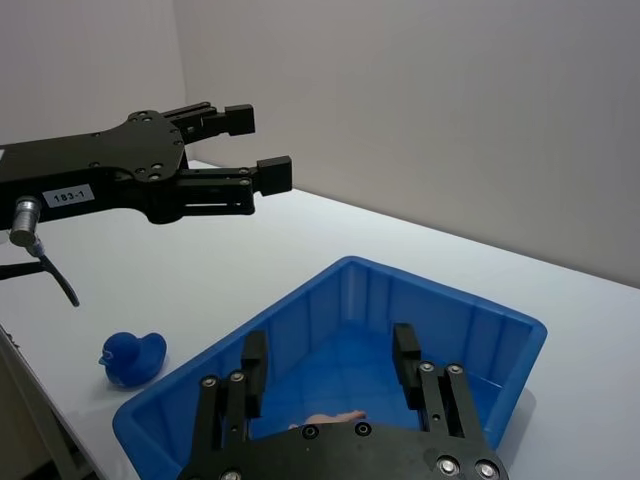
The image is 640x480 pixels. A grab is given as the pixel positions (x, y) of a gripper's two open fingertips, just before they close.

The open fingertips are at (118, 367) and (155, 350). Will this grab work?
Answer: No

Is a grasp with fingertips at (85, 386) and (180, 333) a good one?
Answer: Yes

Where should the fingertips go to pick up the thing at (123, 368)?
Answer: [[90, 380], [178, 339]]

